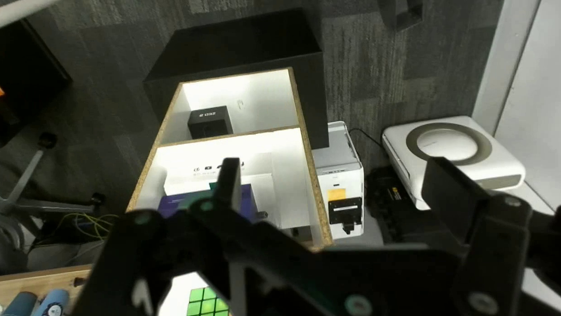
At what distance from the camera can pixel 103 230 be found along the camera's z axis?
1.632 m

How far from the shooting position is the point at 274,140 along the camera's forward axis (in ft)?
2.072

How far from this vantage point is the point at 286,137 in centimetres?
62.9

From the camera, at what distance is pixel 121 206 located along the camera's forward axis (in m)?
1.616
